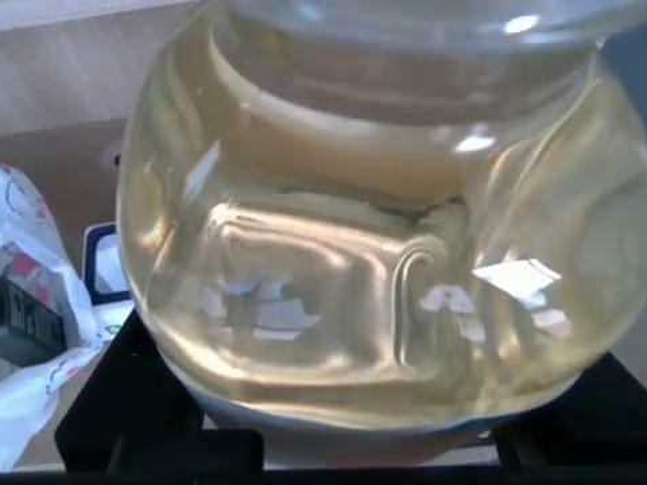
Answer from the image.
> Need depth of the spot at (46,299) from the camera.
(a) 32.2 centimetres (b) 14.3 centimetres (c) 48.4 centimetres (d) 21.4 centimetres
c
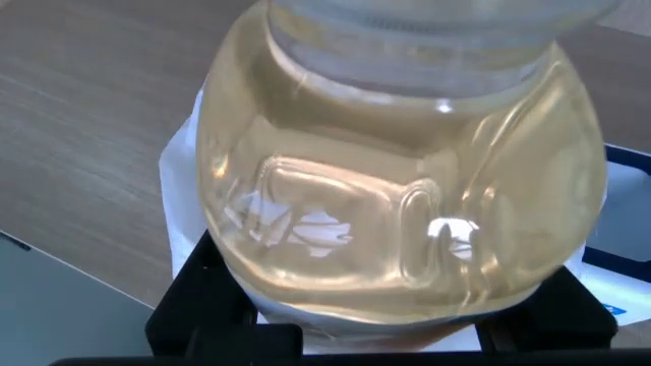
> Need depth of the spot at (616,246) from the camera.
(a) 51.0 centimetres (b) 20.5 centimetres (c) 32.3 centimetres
b
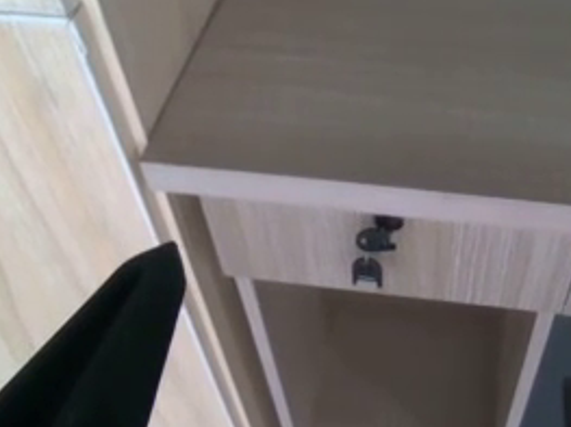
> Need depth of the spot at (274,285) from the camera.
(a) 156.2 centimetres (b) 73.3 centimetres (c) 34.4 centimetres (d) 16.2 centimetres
b
